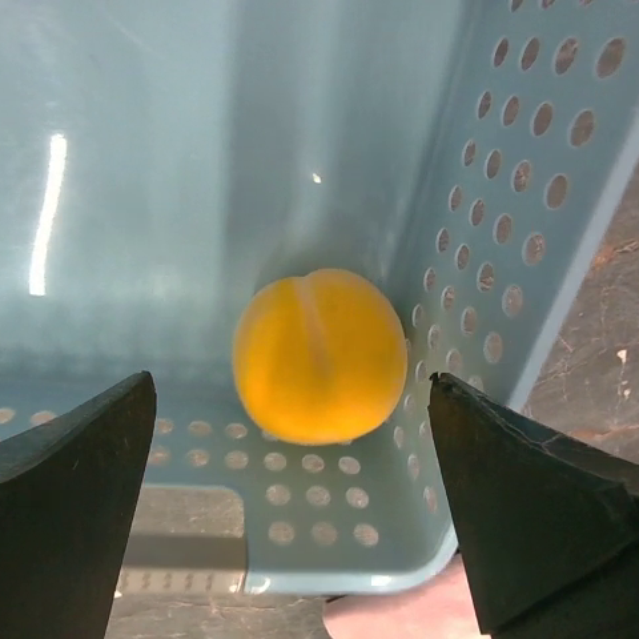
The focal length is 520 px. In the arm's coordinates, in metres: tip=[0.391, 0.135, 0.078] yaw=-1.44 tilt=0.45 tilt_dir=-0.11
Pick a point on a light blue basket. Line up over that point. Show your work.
Light blue basket: pixel (537, 266)
Spot straight below the gripper: (286, 361)
Gap right in the image ≈ 0.065 m
Gap up in the image ≈ 0.034 m
Image right, in the arm's axes = (cos(yaw), sin(yaw)) = (cos(-1.44), sin(-1.44)) = (0.130, -0.991)
Image up, in the arm's axes = (-sin(yaw), cos(yaw)) = (0.991, 0.130)
Move = gap right × image right + gap up × image up = 0.065 × (0.130, -0.991) + 0.034 × (0.991, 0.130) = (0.042, -0.060) m
Goal = tip + move = (0.391, 0.135) + (0.042, -0.060) = (0.433, 0.075) m
Length of the move = √(0.042² + (-0.060)²) = 0.073 m
Lined up before the move (within 0.02 m)? 0.073 ≥ 0.02, so no
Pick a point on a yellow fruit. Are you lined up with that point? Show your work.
Yellow fruit: pixel (320, 356)
Spot straight below the gripper: (286, 361)
Gap right in the image ≈ 0.010 m
Gap up in the image ≈ 0.002 m
Image right, in the arm's axes = (cos(yaw), sin(yaw)) = (cos(-1.44), sin(-1.44)) = (0.130, -0.991)
Image up, in the arm's axes = (-sin(yaw), cos(yaw)) = (0.991, 0.130)
Move = gap right × image right + gap up × image up = 0.010 × (0.130, -0.991) + 0.002 × (0.991, 0.130) = (0.003, -0.010) m
Goal = tip + move = (0.391, 0.135) + (0.003, -0.010) = (0.394, 0.125) m
Length of the move = √(0.003² + (-0.010)²) = 0.010 m
Lined up (within 0.02 m)? 0.010 < 0.02, so yes
